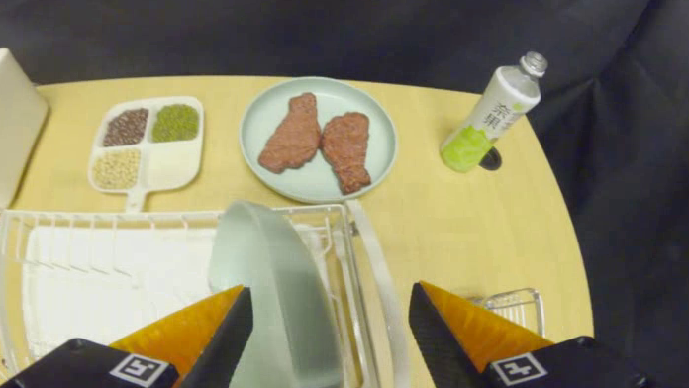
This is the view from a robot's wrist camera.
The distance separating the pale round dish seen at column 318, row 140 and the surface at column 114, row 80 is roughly 414 millimetres.
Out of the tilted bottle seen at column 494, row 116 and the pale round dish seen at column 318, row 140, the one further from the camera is the pale round dish.
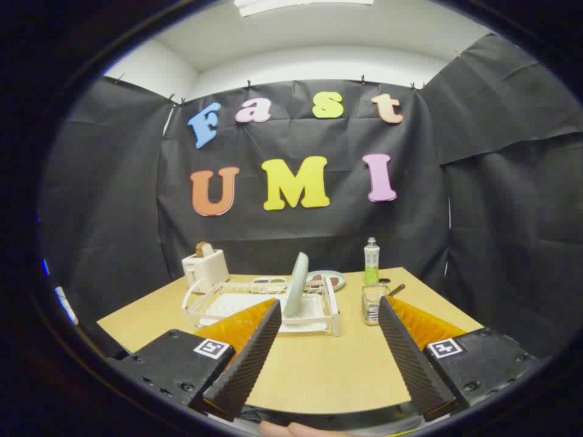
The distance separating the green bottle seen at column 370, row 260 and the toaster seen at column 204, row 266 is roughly 647 millimetres.
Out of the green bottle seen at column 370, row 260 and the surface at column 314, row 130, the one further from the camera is the surface at column 314, row 130.
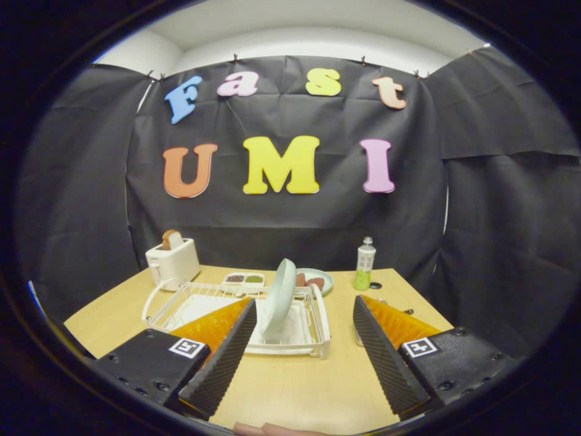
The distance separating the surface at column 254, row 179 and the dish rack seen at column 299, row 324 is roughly 710 millimetres.
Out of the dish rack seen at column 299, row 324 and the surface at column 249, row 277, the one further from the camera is the surface at column 249, row 277.
